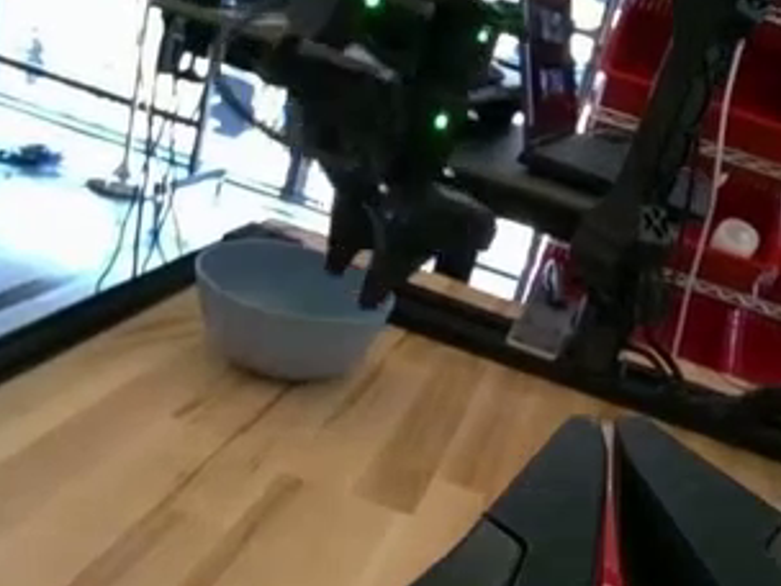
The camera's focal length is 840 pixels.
**Question:** Quick one: is the light blue bowl under 8 cm wide?
**Answer:** no

